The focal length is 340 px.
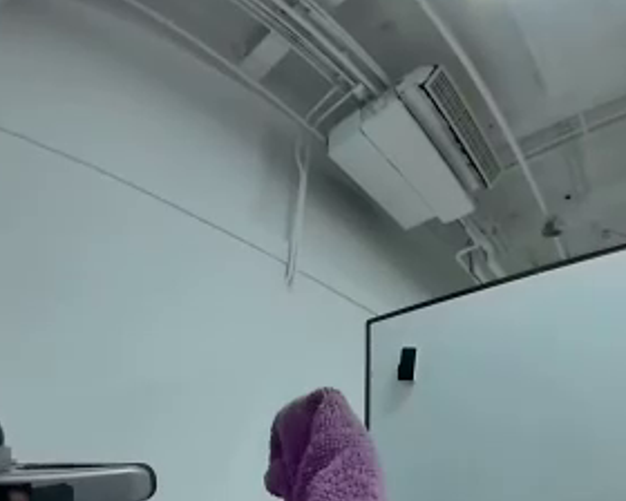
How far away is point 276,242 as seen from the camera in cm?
173.9

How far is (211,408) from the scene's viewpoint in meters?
1.107

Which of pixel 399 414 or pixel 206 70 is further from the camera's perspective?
pixel 206 70

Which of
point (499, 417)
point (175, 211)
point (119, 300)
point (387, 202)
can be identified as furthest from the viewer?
point (387, 202)

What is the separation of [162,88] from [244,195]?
695 mm

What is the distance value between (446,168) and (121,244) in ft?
5.755

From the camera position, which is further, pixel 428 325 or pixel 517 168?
pixel 517 168

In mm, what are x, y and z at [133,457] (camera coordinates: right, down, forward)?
(-584, 597, 847)

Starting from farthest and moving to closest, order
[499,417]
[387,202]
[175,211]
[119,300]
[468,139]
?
[387,202], [468,139], [175,211], [119,300], [499,417]

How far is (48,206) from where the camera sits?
105.3cm

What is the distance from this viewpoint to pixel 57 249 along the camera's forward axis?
1013mm

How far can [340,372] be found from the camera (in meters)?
1.650

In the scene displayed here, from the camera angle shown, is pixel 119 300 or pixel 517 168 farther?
pixel 517 168

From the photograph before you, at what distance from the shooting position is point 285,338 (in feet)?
4.917

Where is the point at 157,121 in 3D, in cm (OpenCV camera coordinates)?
(-70.2, -61.7, 155.1)

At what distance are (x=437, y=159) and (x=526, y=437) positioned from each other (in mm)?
1663

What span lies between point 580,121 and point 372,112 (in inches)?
61.43

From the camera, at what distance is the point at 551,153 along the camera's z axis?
2293 mm

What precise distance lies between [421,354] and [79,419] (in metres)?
1.087

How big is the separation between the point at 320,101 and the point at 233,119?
51.6cm

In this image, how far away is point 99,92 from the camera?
54.87 inches

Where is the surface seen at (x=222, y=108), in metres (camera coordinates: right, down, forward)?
(-0.494, -0.798, 1.914)

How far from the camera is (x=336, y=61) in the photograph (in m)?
1.861
